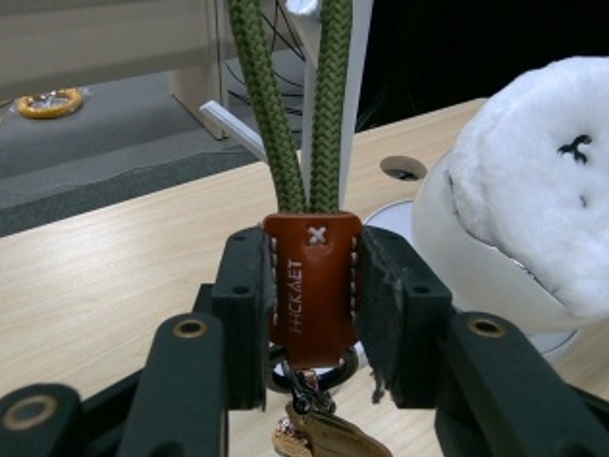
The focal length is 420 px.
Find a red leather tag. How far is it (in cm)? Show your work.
Location: (315, 238)
Edge pixels: (311, 215), (316, 368)
Apparent size = sqrt((316 - 311)**2 + (368 - 215)**2) = 153 px
Actual size ~ 3.7 cm
Depth = focal length * actual size / apparent size = 420 * 3.7 / 153 = 10.2 cm
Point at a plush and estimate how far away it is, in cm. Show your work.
Location: (567, 159)
Edge pixels: (567, 58), (567, 309)
Apparent size = 309 - 58 = 251 px
Actual size ~ 13.5 cm
Depth = focal length * actual size / apparent size = 420 * 13.5 / 251 = 22.6 cm
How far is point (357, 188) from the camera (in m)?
0.415
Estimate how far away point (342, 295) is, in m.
0.098
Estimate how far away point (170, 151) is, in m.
1.619
